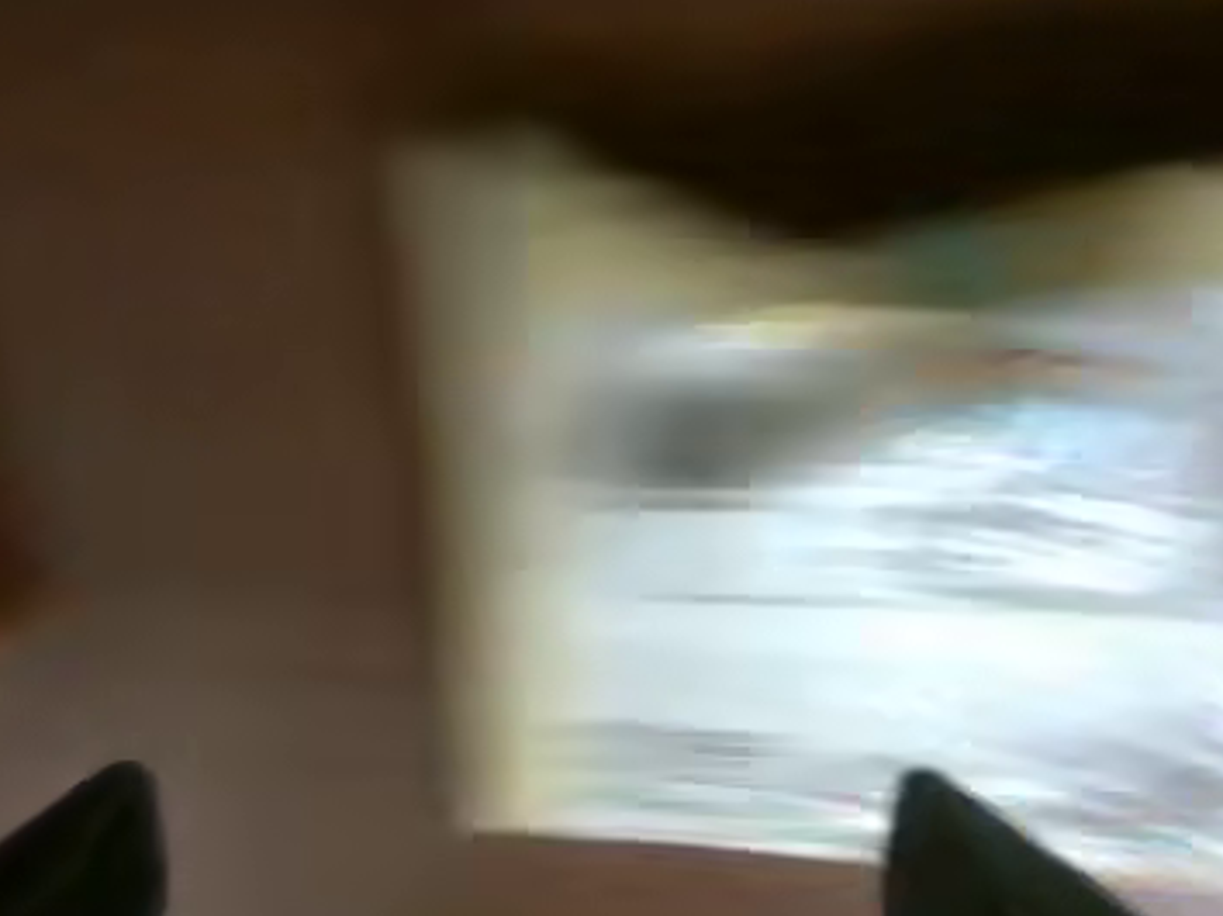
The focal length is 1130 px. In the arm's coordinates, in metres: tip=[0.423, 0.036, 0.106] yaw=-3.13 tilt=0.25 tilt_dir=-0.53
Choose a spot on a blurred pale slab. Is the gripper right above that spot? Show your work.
Blurred pale slab: at (1048, 544)
Spot straight below the gripper: (663, 419)
Offset right in the picture ≈ 0.068 m
Offset up in the picture ≈ -0.018 m
Picture right, in the arm's axes = (cos(yaw), sin(yaw)) = (cos(-3.13), sin(-3.13)) = (-1.000, -0.012)
Picture up, in the arm's axes = (-sin(yaw), cos(yaw)) = (0.012, -1.000)
Move = offset right × picture right + offset up × picture up = 0.068 × (-1.000, -0.012) + (-0.018) × (0.012, -1.000) = (-0.068, 0.017) m
New position = tip + move = (0.423, 0.036) + (-0.068, 0.017) = (0.355, 0.053) m
Length of the move = √((-0.068)² + 0.017²) = 0.070 m
Lined up (within 0.02 m)? 0.070 ≥ 0.02, so no
